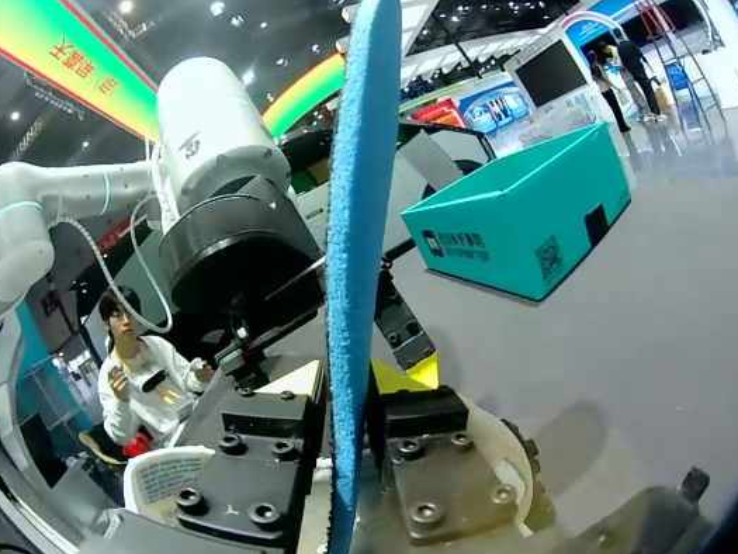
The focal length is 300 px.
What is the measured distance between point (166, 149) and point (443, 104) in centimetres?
751.5

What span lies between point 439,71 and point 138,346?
827.6cm

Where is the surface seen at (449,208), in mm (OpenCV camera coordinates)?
(117, -97, 414)

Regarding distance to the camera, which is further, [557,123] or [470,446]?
[557,123]

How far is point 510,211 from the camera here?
11.68 inches

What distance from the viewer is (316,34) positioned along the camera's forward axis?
4759 mm

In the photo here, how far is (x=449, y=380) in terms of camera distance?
29.4cm

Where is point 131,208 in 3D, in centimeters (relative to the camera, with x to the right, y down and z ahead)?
(-49.8, -13.6, 46.9)

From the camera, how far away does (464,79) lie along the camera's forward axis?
6.40 m

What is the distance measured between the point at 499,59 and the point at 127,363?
9.56 m

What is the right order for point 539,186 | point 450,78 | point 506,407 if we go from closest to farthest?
point 506,407, point 539,186, point 450,78

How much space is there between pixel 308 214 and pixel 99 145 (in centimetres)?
511.1

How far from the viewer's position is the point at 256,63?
4640mm

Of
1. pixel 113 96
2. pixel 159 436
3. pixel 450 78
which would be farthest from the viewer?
pixel 450 78

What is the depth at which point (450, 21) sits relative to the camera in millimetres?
5435

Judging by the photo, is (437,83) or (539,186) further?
(437,83)

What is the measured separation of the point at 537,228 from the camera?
303 mm

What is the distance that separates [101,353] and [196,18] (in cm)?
531.7

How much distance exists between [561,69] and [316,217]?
603.4 centimetres

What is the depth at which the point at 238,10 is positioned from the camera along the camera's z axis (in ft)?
10.68

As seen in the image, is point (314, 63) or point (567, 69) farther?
point (314, 63)

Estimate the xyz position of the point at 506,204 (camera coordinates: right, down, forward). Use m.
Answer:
(0.152, -0.076, 0.294)

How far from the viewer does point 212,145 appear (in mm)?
171
